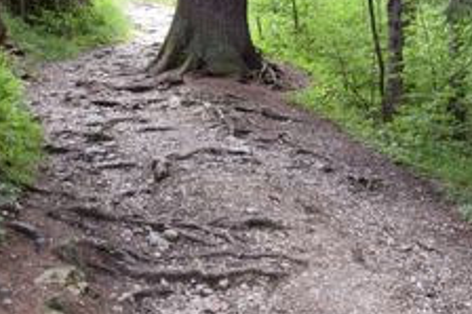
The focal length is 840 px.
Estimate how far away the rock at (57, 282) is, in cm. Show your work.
Opposite edges: (34, 279), (87, 284)
True span ≈ 34.2 cm
Apparent span = √((87 - 34)² + (284 - 279)²) = 53 px
Distance from the camera = focal length × true span / apparent span = 840 × 34.2 / 53 = 542.0 cm
